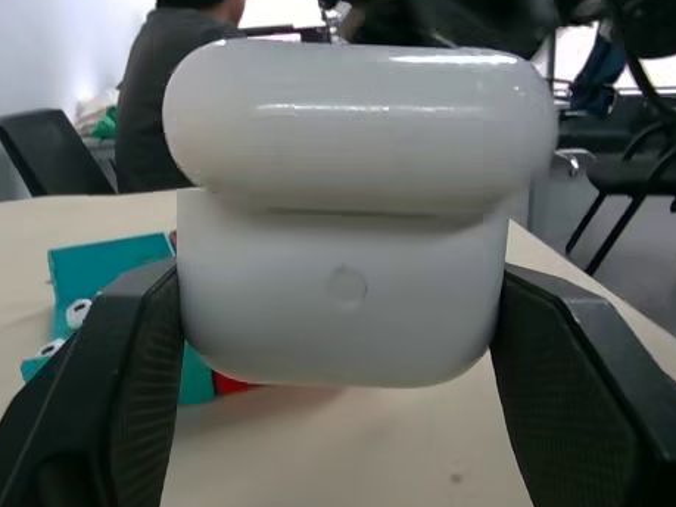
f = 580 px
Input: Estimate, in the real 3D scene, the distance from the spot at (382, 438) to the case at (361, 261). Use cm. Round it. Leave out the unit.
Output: 20
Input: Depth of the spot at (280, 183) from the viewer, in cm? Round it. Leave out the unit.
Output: 8
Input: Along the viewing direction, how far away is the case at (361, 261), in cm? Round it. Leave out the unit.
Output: 8
